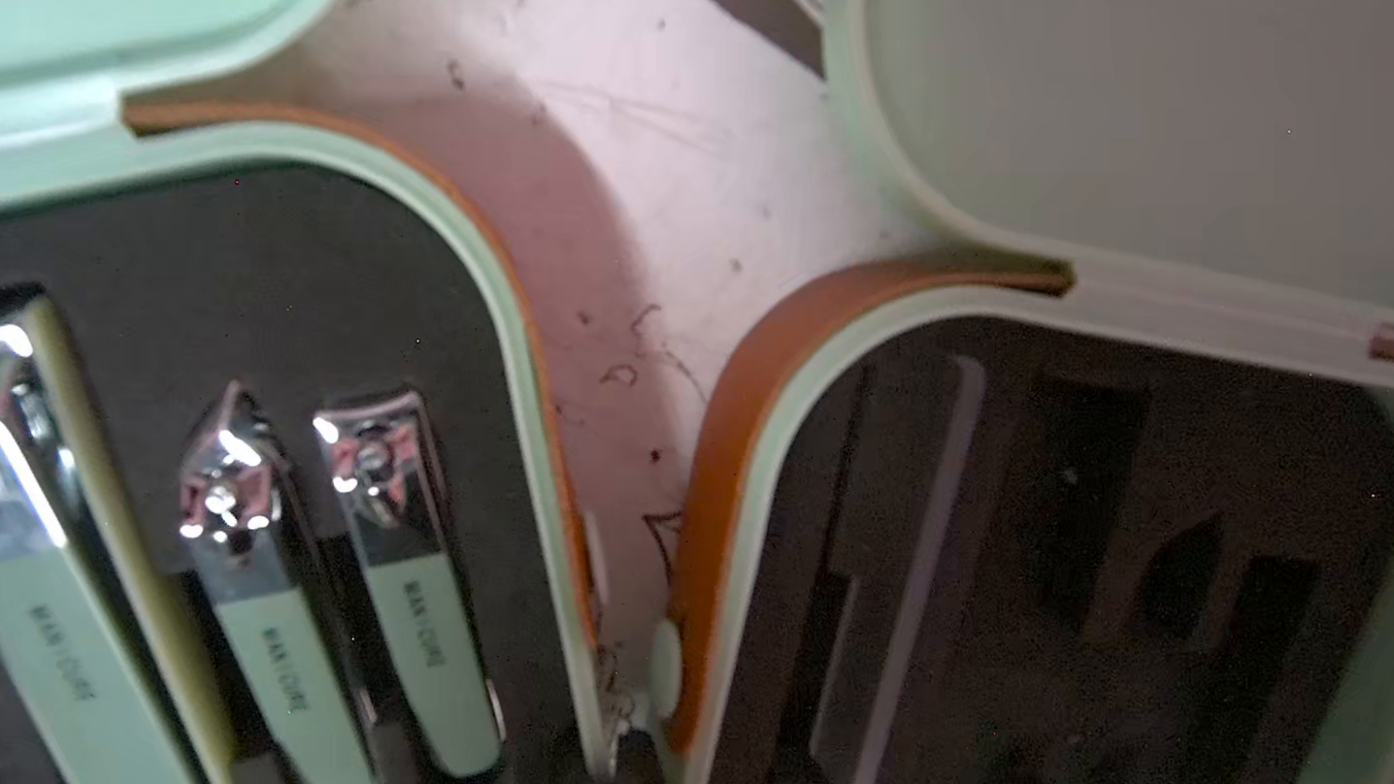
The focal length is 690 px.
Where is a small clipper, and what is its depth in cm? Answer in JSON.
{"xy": [377, 458], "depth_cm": 8.0}
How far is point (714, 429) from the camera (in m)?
0.095
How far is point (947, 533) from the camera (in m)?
0.093
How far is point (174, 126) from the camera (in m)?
0.066
